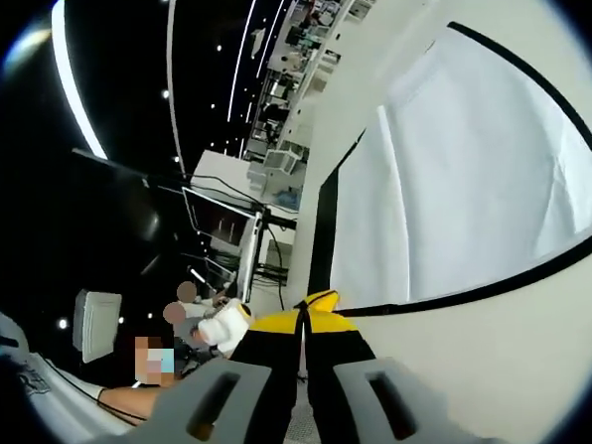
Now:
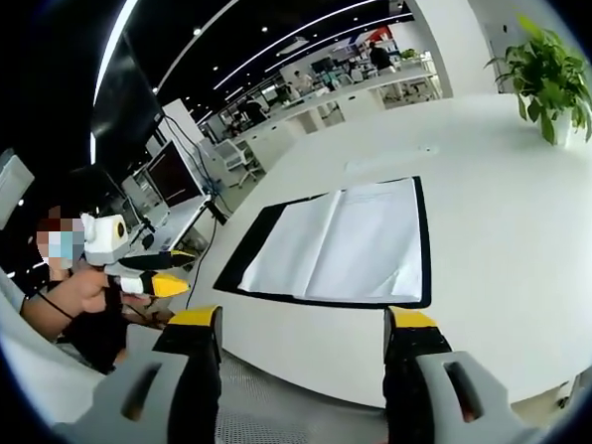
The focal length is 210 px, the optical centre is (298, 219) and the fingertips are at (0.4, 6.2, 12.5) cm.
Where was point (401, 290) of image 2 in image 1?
[586, 209]
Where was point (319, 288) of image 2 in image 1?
[430, 276]
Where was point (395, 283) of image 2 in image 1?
[570, 198]
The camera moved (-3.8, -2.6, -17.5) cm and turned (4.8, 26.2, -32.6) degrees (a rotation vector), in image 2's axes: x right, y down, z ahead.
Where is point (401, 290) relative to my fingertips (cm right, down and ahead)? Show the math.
Match in image 1: (586, 209)
Lens distortion: too large to triangulate
Depth by eye ≈ 25.6 cm
Right of the camera ≈ 14.3 cm
Down from the camera ≈ 9.8 cm
From the fingertips = (right, down, depth) - fingertips = (14.3, 9.8, 25.6) - (0.4, 6.2, 12.5) = (13.9, 3.6, 13.1) cm
If I closed now, would that point be between the fingertips? no
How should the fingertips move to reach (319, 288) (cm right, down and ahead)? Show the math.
Match in image 1: (430, 276)
Lens distortion: too large to triangulate
Depth by eye ≈ 33.4 cm
Right of the camera ≈ 3.4 cm
Down from the camera ≈ 11.4 cm
From the fingertips = (right, down, depth) - fingertips = (3.4, 11.4, 33.4) - (0.4, 6.2, 12.5) = (3.0, 5.2, 20.9) cm
If I closed now, would that point be between the fingertips? no
